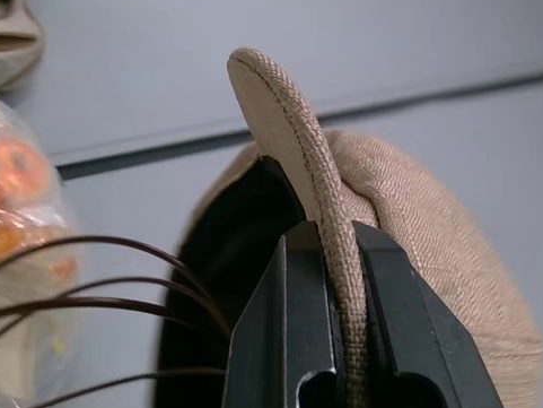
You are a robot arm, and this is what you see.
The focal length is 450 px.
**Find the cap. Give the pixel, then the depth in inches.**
(435, 242), 4.3 inches

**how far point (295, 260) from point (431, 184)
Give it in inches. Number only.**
2.6

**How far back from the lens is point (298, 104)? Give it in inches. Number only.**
3.9

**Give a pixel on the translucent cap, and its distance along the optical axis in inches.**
Not visible

